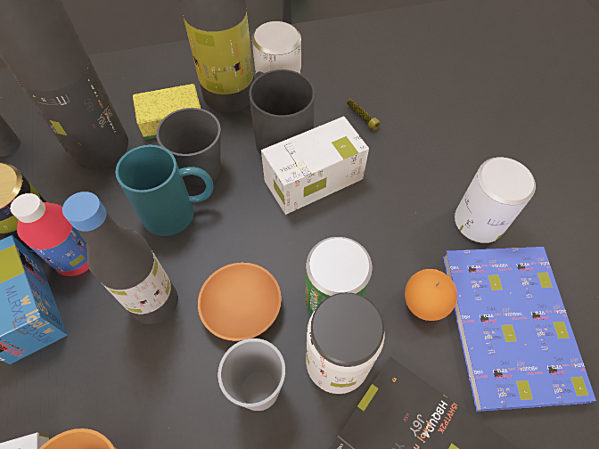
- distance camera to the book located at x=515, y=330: 0.569 meters
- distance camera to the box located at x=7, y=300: 0.540 meters
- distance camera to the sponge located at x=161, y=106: 0.727 meters
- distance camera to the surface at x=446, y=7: 0.916 meters
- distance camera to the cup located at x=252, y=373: 0.562 meters
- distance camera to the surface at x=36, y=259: 0.626 meters
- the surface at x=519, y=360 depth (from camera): 0.551 meters
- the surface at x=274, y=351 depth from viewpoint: 0.487 meters
